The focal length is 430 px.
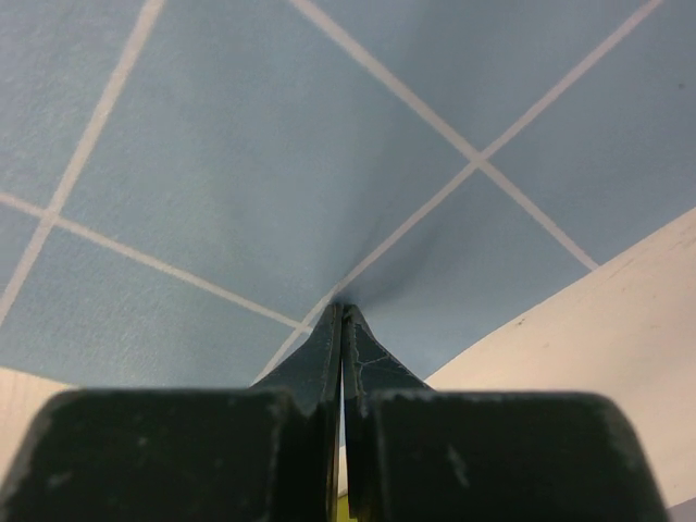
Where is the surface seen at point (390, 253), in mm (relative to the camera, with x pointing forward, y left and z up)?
(133, -13, 3)

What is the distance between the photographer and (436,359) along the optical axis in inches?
6.70

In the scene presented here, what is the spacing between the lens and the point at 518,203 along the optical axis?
12.5cm

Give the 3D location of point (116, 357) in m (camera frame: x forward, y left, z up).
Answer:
(0.153, 0.084, -0.035)

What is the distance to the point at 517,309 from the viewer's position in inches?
6.10

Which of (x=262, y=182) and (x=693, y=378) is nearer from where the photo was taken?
(x=262, y=182)

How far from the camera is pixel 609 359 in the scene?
18.5cm

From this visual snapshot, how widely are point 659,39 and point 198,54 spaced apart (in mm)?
106

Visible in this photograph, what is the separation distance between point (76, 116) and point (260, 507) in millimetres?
103

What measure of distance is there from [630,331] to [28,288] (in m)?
0.22

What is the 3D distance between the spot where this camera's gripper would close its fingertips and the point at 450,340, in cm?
4.6

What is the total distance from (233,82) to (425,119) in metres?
0.05

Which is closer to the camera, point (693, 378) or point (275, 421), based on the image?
point (275, 421)

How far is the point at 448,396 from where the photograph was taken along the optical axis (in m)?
0.03

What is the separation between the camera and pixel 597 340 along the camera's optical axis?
17.4 cm

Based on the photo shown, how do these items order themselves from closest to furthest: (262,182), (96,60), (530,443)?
1. (530,443)
2. (96,60)
3. (262,182)

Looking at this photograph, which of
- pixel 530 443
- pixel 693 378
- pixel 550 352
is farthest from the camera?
pixel 693 378

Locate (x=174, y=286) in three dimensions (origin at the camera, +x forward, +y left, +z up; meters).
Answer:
(0.134, 0.055, -0.008)

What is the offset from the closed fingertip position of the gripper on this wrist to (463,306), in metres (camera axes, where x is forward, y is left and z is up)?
(0.002, -0.043, 0.001)

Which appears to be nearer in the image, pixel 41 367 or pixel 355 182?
pixel 355 182

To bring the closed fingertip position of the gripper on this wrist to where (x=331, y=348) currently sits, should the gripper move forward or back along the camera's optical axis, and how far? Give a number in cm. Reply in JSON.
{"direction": "back", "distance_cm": 4.8}

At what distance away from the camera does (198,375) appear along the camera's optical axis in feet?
0.54

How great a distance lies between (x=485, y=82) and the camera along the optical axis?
101 mm

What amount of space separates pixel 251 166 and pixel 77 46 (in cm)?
4.4

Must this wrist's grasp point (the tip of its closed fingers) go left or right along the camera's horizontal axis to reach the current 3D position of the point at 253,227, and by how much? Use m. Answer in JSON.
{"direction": "left", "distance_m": 0.025}

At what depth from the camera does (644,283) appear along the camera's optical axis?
0.15 m
